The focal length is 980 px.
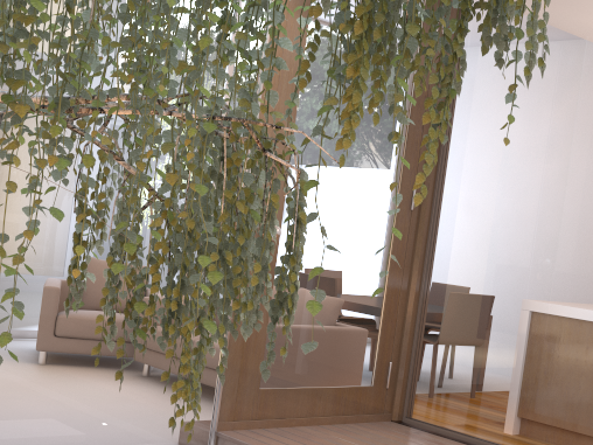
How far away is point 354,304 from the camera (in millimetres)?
5318

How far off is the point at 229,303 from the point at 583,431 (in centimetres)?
297

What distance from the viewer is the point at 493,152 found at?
17.0 feet

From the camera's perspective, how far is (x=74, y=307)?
9.00ft

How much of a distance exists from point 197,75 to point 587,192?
3.58 metres

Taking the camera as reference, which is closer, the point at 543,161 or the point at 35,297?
the point at 35,297

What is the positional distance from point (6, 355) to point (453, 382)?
7.07 ft

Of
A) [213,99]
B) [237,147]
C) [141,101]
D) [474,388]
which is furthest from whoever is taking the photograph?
[474,388]

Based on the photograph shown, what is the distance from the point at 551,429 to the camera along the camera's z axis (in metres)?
4.62

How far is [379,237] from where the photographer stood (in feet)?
17.6

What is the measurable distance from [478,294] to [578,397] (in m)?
0.88

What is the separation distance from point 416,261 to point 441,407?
32.6 inches

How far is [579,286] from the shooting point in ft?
15.0

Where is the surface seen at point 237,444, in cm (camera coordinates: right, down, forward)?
(-25, 104, 475)

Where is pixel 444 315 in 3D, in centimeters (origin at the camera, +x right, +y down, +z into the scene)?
(79, 51, 534)

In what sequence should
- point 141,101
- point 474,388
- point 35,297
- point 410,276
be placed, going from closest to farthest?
point 141,101 < point 35,297 < point 474,388 < point 410,276

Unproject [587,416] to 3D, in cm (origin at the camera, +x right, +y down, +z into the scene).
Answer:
(136, 91, 445)

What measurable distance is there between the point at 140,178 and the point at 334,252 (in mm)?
3531

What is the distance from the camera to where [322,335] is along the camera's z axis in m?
5.22

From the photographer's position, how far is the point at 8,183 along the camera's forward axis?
1.45m

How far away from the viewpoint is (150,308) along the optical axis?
2328 millimetres

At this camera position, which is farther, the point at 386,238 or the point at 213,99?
the point at 386,238

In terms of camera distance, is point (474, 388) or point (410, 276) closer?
point (474, 388)
